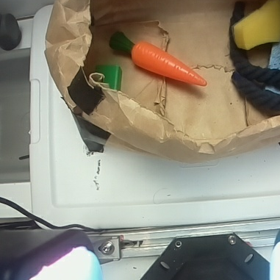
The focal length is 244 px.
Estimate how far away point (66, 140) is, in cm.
30.3
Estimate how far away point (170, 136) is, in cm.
17.2
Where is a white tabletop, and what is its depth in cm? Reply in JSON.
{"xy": [195, 181], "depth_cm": 29.3}
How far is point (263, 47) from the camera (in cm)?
28.8
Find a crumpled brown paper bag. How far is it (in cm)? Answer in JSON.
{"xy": [172, 136], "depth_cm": 17.1}
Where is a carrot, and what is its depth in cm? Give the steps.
Pixel: (165, 61)
Endpoints: (153, 72), (163, 50)
Apparent size = √((163 − 153)² + (72 − 50)²) = 24 px
Physical size ≈ 2.8 cm
Distance from the camera = focal length × physical size / apparent size = 244 × 2.8 / 24 = 28.5 cm
